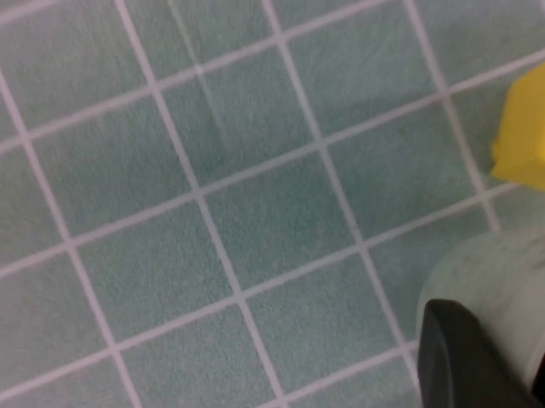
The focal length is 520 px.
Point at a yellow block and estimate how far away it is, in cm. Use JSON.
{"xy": [524, 140], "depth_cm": 18.3}
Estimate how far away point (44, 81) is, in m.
0.204
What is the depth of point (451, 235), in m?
0.208
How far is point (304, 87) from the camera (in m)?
0.209
